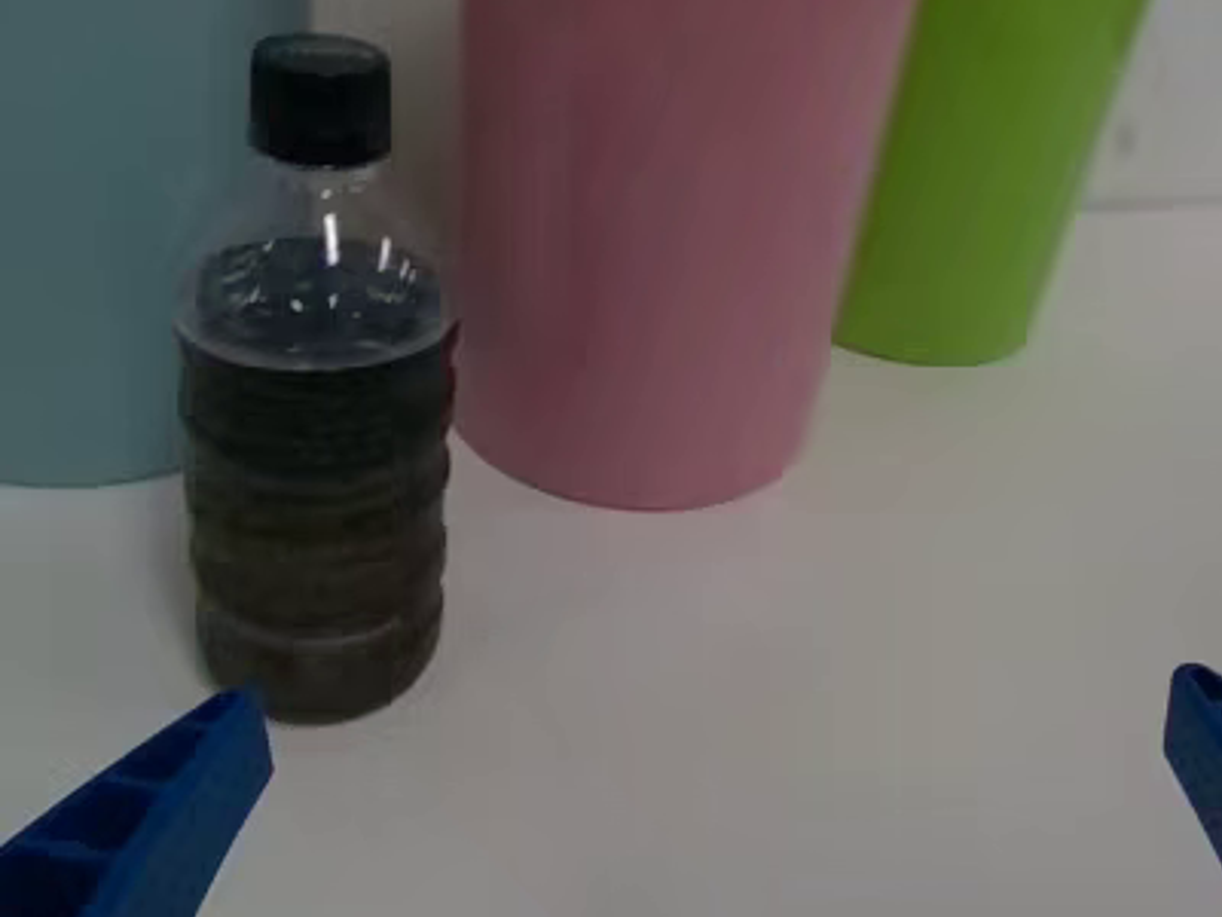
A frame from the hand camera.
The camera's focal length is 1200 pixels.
Could you work out the distance between the pink bin at (679,136) and the bottle at (322,386)?
A. 124.1 centimetres
B. 59.4 centimetres
C. 13.6 centimetres
D. 28.4 centimetres
C.
would the bottle at (322,386) be more than 10 centimetres across
A. No
B. Yes
A.
Which is nearer in depth, the bottle at (322,386) or the pink bin at (679,136)?
A. the bottle
B. the pink bin
A.
